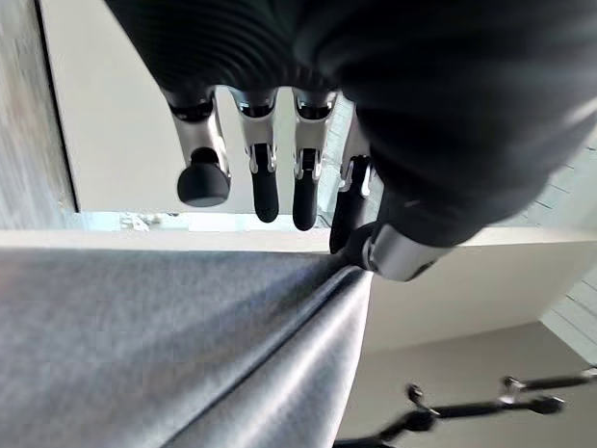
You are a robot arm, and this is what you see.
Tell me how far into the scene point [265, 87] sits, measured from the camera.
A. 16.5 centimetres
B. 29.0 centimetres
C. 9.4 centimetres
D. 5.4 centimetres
C. 9.4 centimetres

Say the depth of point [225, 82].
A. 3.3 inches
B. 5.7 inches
A. 3.3 inches

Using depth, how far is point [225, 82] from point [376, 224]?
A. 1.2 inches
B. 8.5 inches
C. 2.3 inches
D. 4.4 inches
C. 2.3 inches

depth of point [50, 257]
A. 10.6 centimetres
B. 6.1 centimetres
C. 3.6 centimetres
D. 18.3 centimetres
A. 10.6 centimetres

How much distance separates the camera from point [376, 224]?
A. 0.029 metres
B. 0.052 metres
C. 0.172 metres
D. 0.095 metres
D. 0.095 metres

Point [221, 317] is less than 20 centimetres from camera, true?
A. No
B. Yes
B. Yes

